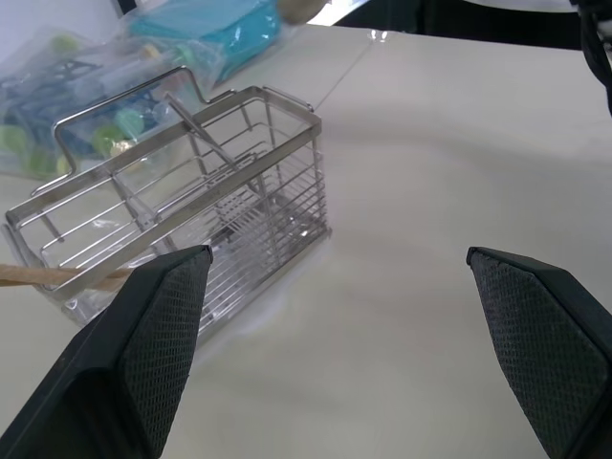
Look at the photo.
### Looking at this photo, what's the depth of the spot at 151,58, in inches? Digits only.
21.0

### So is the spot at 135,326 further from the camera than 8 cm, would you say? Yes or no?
No.

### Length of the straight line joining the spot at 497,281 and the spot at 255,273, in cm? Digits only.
26.7

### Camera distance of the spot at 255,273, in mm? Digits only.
339

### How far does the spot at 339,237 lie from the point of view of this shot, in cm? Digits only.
37.3

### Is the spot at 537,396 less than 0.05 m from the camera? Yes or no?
No.

